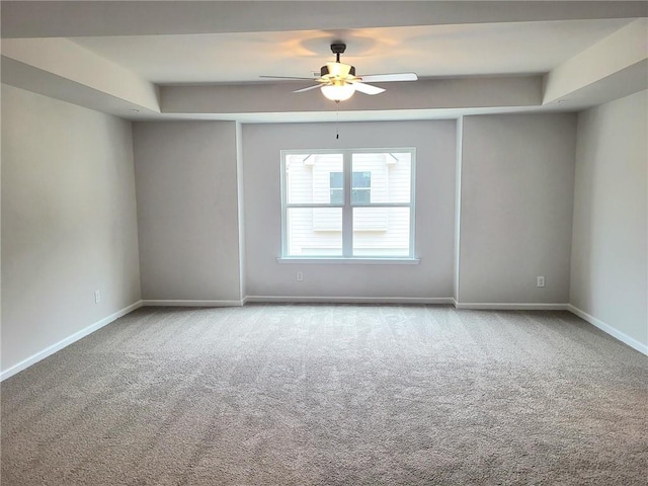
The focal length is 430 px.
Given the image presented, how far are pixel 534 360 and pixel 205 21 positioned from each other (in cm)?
350

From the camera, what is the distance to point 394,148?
540 centimetres

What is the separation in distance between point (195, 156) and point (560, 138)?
4285 mm

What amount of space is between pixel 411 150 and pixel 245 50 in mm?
2666

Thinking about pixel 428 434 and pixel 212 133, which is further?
pixel 212 133

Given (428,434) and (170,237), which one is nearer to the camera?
(428,434)

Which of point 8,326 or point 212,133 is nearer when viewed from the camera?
point 8,326

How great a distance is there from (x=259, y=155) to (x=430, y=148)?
2.14m

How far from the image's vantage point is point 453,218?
213 inches

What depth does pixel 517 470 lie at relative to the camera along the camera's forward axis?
7.34 ft

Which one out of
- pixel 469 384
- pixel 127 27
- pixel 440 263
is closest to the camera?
pixel 127 27

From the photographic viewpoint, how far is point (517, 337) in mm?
4215

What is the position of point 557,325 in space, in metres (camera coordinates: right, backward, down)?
(2.47, -4.58, 0.87)

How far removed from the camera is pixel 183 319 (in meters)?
4.94

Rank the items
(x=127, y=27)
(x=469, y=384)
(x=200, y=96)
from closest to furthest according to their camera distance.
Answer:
(x=127, y=27) < (x=469, y=384) < (x=200, y=96)

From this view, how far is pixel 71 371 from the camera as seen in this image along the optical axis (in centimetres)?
354

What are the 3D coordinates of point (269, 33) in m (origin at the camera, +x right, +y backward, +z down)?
(-0.38, -3.06, -1.48)

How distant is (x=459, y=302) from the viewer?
528 cm

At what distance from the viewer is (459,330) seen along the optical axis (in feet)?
14.6

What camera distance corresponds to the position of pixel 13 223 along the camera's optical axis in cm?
347

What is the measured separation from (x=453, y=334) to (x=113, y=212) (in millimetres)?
3924

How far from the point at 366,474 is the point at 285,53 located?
3041mm

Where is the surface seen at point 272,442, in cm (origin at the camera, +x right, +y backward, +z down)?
(-29, -250, 115)
